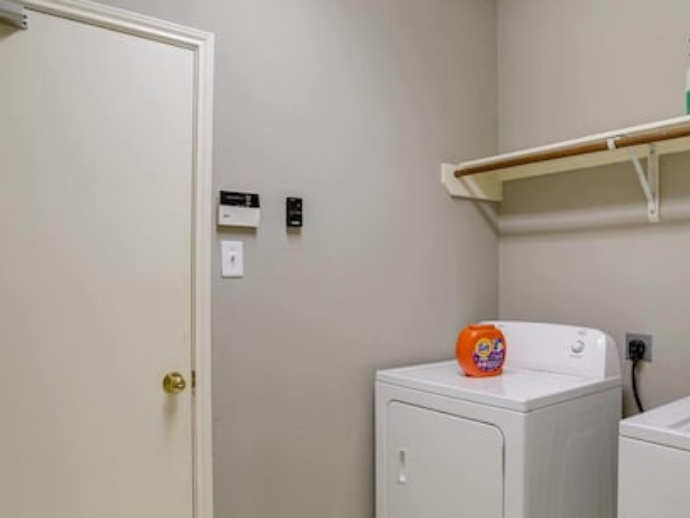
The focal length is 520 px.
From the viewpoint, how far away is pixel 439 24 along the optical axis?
2.50 m

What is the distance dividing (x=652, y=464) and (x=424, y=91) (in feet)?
5.82

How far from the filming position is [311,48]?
2098mm

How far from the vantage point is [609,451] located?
188cm

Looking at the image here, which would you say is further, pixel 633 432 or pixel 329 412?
pixel 329 412

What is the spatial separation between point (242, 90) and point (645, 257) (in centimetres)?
172

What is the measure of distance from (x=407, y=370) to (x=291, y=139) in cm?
104

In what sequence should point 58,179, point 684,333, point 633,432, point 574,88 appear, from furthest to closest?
point 574,88, point 684,333, point 58,179, point 633,432

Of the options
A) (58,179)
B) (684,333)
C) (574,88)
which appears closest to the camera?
(58,179)

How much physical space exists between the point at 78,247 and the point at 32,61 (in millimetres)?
530

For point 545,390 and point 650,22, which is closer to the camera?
point 545,390

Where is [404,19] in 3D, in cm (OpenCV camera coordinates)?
(27, -106, 238)

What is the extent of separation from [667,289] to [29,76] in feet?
7.57

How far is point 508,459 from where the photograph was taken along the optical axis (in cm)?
161

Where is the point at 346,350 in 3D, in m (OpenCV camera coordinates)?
(0.01, 0.38, 2.14)

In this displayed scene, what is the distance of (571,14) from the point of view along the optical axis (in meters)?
2.41

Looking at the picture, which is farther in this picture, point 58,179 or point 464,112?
point 464,112

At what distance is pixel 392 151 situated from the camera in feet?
7.58

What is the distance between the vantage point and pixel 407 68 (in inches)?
93.6

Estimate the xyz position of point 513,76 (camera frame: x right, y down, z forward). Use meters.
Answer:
(0.86, -0.92, 2.66)

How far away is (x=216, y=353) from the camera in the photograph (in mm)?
1833

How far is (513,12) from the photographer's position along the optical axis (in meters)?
2.67

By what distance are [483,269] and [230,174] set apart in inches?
54.1
